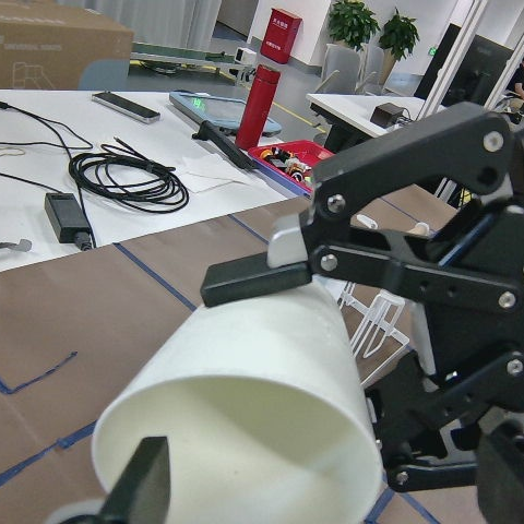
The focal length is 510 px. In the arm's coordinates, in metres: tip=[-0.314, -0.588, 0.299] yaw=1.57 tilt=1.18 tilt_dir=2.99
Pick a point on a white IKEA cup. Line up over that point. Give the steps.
White IKEA cup: at (251, 390)
Where the gripper would land: (297, 499)
Offset right in the image: about -0.024 m
Offset up in the image: about 0.028 m
Image right, in the arm's axes = (cos(yaw), sin(yaw)) = (cos(1.57), sin(1.57)) = (0.001, 1.000)
Image up, in the arm's axes = (-sin(yaw), cos(yaw)) = (-1.000, 0.001)
Move = offset right * image right + offset up * image up = -0.024 * (0.001, 1.000) + 0.028 * (-1.000, 0.001) = (-0.028, -0.024) m
New position = tip + move = (-0.314, -0.588) + (-0.028, -0.024) = (-0.342, -0.612) m
Distance to move = sqrt((-0.028)^2 + (-0.024)^2) = 0.037 m
Lined up before the move (within 0.02 m)? 0.037 >= 0.02, so no
